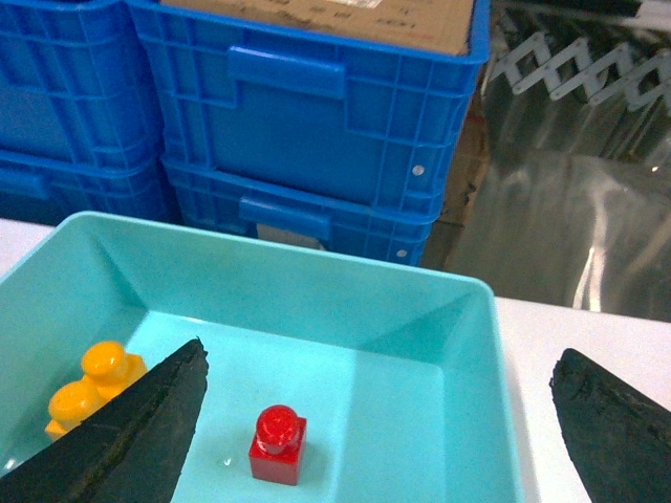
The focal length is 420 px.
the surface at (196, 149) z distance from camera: 45 centimeters.
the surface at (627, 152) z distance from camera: 185 centimeters.
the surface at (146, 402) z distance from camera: 8 centimeters.
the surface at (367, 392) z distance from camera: 34 centimeters.
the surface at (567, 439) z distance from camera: 10 centimeters.
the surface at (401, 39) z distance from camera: 38 centimeters.
